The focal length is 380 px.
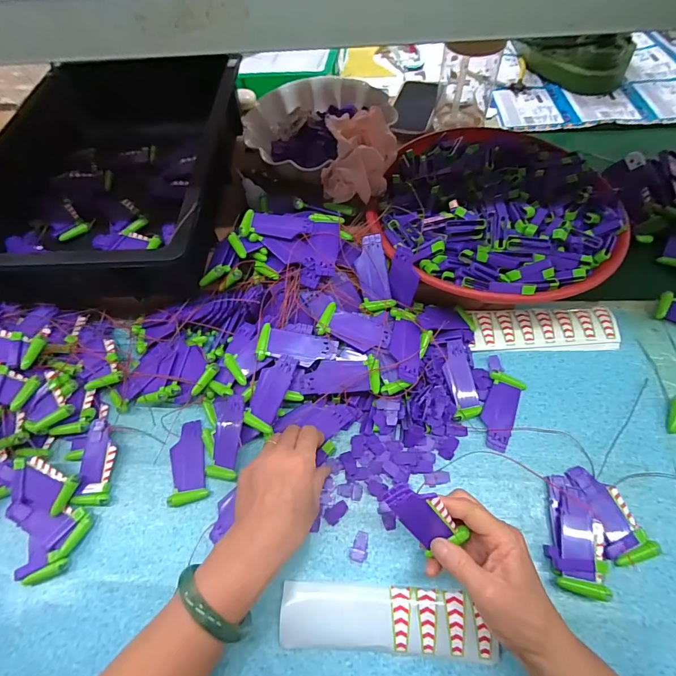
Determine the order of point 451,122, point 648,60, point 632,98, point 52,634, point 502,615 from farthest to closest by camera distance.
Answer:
1. point 648,60
2. point 632,98
3. point 451,122
4. point 52,634
5. point 502,615

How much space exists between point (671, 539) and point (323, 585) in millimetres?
338

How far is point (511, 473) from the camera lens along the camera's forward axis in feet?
1.327

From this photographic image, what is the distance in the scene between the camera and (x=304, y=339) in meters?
0.432

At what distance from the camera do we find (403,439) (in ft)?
1.395

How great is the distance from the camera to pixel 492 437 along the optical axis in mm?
419

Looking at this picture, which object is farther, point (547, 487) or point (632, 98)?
point (632, 98)

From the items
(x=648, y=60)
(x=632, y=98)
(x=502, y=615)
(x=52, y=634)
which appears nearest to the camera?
(x=502, y=615)

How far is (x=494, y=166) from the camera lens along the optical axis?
50.2 cm

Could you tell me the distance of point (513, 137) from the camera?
52.9cm

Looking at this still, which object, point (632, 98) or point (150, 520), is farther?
point (632, 98)

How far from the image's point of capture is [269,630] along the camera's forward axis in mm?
349

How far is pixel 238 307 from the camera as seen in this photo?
46.0 centimetres

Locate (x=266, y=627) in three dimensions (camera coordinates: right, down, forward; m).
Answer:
(-0.067, 0.271, 0.351)

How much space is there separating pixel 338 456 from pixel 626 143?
2.472ft

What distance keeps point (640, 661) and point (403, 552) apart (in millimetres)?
211

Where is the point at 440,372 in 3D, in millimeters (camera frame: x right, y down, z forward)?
(118, 39, 429)

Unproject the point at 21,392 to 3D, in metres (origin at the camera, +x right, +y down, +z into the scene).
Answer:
(-0.355, 0.061, 0.421)

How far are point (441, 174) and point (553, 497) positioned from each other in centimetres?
42.1

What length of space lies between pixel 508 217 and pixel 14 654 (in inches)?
26.92

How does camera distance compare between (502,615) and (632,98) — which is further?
(632,98)

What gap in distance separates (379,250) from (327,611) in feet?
1.254

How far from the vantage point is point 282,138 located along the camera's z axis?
1.910ft
